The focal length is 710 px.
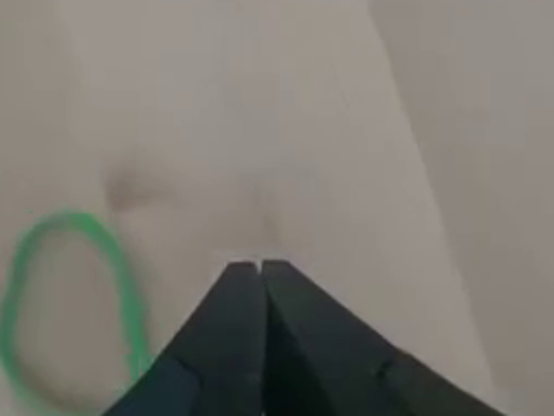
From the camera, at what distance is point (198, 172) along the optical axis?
22.0 centimetres

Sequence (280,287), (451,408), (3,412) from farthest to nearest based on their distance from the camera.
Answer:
(3,412) → (280,287) → (451,408)

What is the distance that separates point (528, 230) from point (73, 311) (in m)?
0.14

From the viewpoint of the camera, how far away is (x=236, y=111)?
221 millimetres

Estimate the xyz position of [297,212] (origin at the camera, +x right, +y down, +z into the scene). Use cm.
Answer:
(0.5, 0.1, 22.0)

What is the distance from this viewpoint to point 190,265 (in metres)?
0.22

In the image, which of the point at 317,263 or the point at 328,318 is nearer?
the point at 328,318

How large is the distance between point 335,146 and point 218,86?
4.0 cm

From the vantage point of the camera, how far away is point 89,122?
220 mm

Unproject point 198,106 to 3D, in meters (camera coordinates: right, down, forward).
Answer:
(-0.025, -0.031, 0.221)

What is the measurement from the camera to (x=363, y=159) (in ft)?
0.73

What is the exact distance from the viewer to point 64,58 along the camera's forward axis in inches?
8.69

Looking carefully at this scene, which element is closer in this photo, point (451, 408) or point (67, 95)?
point (451, 408)

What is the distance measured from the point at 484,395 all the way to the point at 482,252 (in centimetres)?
4.1

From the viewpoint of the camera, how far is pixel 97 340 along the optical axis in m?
0.22

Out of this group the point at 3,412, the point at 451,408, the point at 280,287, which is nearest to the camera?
the point at 451,408

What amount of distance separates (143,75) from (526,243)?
12.5cm

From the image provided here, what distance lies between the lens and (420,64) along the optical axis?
22.4 centimetres

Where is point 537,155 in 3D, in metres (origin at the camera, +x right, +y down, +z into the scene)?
(0.075, -0.016, 0.223)

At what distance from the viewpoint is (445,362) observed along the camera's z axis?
8.63 inches

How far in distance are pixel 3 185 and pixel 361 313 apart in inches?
4.63

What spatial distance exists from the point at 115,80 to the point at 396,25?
8.8cm

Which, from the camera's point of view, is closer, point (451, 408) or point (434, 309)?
point (451, 408)
